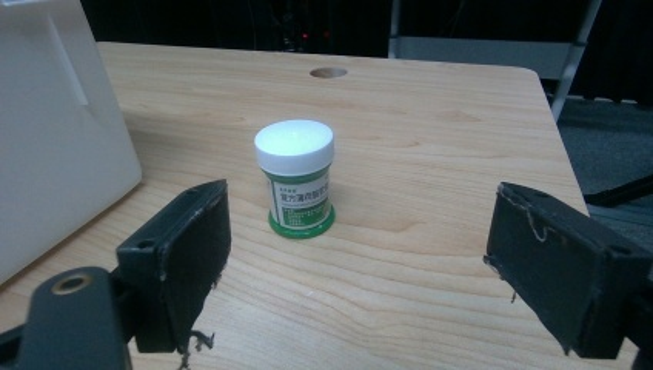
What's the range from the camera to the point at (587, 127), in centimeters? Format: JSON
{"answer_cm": 184}
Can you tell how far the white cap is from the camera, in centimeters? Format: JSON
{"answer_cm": 16}
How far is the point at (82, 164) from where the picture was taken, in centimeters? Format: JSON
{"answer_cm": 19}
